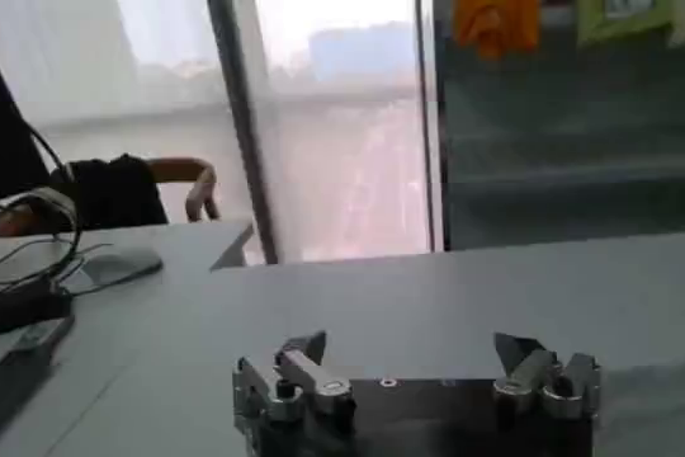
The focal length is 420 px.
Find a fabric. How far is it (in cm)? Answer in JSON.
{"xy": [610, 18], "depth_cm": 88.0}
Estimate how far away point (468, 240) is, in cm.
146.9
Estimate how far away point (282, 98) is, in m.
1.568
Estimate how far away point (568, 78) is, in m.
1.286
